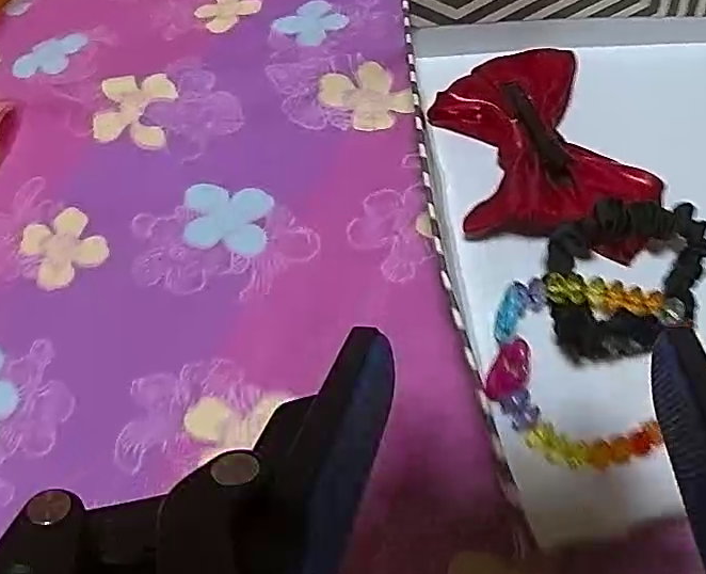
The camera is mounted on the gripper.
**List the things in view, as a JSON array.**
["red bow", "black scrunchie", "colorful bead bracelet", "white tray", "floral cloth", "gripper jaws"]

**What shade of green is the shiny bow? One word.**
Red

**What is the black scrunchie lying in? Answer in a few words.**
A white shallow box

**Please compare the spot at <260, 132> and the red bow at <536, 142> and say which is nearer to the camera.**
Going with the red bow at <536, 142>.

